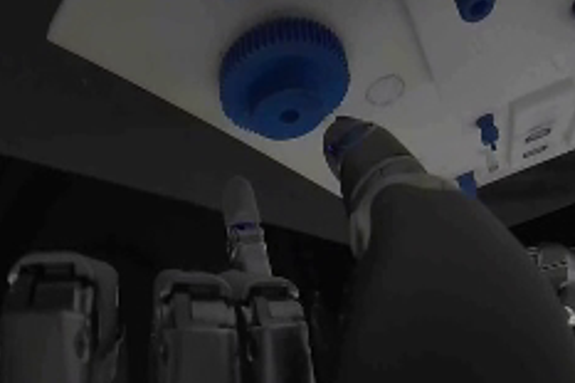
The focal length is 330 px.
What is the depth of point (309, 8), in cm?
12.1
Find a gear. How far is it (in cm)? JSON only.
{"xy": [285, 77], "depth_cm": 13.0}
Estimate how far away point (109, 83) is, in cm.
13.6
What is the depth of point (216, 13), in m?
0.113
